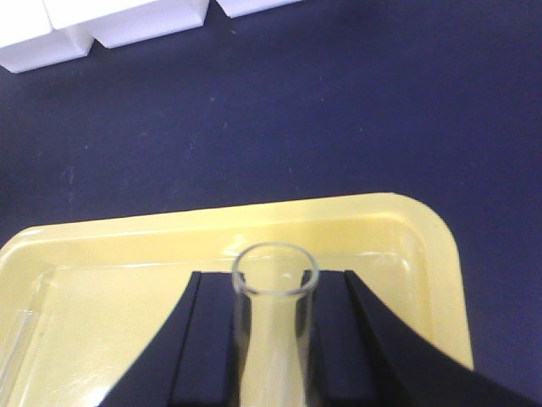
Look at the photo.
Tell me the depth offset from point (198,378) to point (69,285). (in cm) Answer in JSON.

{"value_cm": 25.1}

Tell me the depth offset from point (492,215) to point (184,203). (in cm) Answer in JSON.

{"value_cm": 9.6}

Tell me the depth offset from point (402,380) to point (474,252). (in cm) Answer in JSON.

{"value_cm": 15.2}

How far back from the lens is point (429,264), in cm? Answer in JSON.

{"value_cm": 19.8}

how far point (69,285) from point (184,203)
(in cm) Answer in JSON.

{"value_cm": 10.9}

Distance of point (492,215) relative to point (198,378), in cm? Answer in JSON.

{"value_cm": 19.9}

